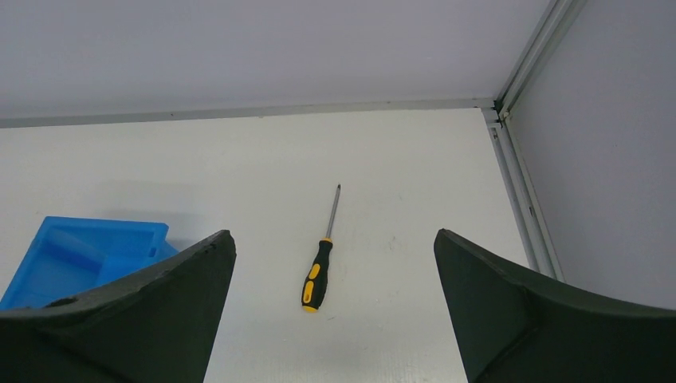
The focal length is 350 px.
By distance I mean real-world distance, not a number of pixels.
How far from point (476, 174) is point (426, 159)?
0.08 meters

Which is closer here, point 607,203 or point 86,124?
point 607,203

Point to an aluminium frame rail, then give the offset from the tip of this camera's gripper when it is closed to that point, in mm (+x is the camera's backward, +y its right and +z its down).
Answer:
[518,183], offset (-420, 300, -36)

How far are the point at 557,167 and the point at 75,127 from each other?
83.0 cm

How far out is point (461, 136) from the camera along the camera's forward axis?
1.952 feet

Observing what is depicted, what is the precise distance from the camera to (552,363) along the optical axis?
70 millimetres

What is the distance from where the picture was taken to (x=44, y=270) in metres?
0.40

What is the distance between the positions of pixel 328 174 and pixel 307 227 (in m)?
0.10

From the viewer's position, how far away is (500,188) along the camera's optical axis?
1.782 feet

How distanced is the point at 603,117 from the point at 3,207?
891 mm

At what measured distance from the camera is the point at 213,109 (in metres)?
0.64

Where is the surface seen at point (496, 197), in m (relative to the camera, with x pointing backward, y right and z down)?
(-0.537, 0.246, 0.004)

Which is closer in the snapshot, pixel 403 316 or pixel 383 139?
pixel 403 316

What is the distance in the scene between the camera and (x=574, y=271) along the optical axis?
49.2cm

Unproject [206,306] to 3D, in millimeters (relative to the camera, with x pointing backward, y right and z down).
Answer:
(-116, -45, 38)

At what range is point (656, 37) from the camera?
361 millimetres

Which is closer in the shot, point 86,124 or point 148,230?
point 148,230

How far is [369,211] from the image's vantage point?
530 millimetres
